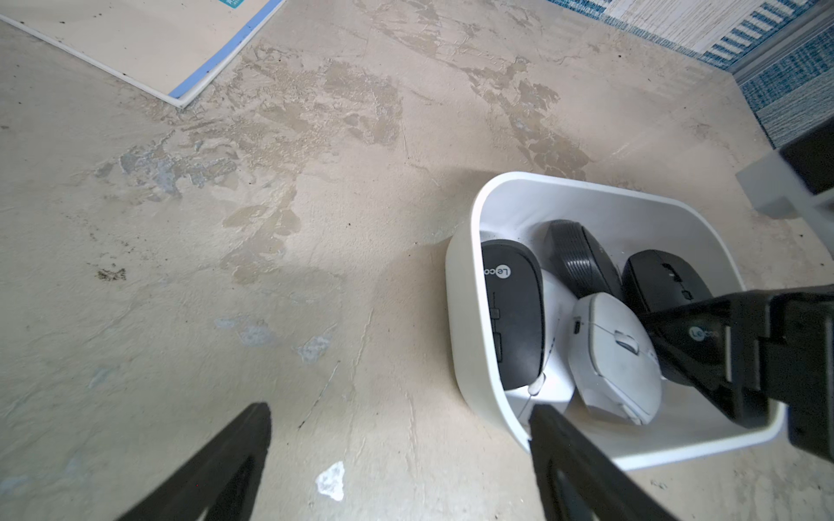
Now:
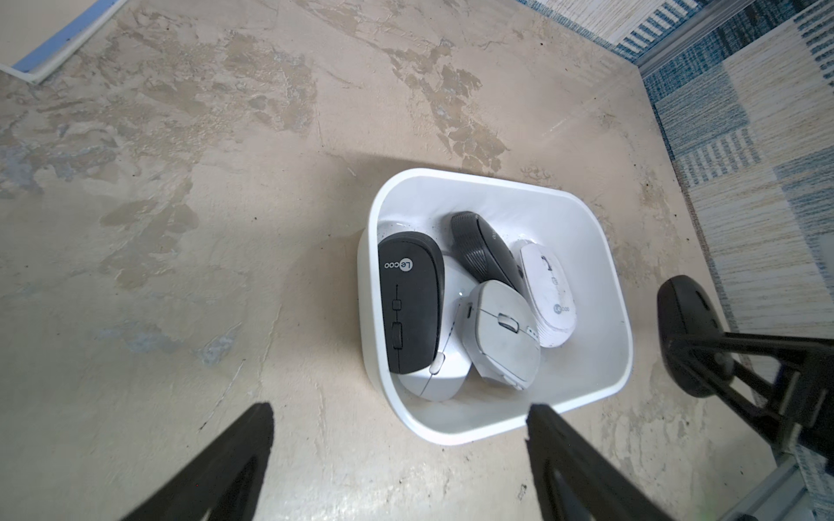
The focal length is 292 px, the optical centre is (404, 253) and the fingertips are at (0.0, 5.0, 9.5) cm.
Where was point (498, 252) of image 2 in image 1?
[604, 265]
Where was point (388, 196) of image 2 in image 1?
[488, 198]
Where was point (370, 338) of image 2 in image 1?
[473, 345]
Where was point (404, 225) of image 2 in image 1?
[494, 235]
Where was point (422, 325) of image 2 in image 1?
[524, 337]
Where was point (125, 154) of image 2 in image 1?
[244, 165]
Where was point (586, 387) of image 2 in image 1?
[711, 433]
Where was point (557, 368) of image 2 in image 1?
[677, 406]
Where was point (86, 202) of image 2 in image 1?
[213, 206]
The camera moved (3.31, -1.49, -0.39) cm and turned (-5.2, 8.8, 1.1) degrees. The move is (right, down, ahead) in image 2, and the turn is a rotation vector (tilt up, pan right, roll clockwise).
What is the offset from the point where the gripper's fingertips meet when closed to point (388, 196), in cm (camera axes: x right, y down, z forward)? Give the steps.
In image 1: (488, 198)
Lens distortion: small
Without the rotation = (488, 198) rotated by (5.2, -8.8, -1.1) degrees = (441, 171)
Parallax in x = 441 - 388 = 53 px
Pixels from centre = 441 - 404 = 37 px
Depth = (focal length · move right - pixels from centre · move ahead) / parallax = (292 · 3.31 - 37 · (-0.39)) / 53 = (966.52 - (-14.43)) / 53 = 980.95 / 53 = 18.5 cm
Right of the camera ≈ -0.9 cm
Down from the camera ≈ -3.4 cm
From the fingertips = (right, down, depth) - fingertips = (-0.9, -3.4, 18.5) - (0.0, 5.0, 9.5) = (-0.9, -8.4, 9.0) cm
Between the fingers? no
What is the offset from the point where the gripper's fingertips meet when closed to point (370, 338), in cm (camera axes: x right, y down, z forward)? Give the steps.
In image 1: (473, 345)
Lens distortion: small
Without the rotation = (473, 345) rotated by (5.2, -8.8, -1.1) degrees = (427, 314)
Parallax in x = 427 - 370 = 57 px
Pixels from centre = 427 - 404 = 23 px
Depth = (focal length · move right - pixels from centre · move ahead) / parallax = (292 · 3.31 - 23 · (-0.39)) / 57 = (966.52 - (-8.97)) / 57 = 975.49 / 57 = 17.1 cm
Right of the camera ≈ -1.9 cm
Down from the camera ≈ 4.7 cm
From the fingertips = (right, down, depth) - fingertips = (-1.9, 4.7, 17.1) - (0.0, 5.0, 9.5) = (-1.9, -0.3, 7.6) cm
Between the fingers? no
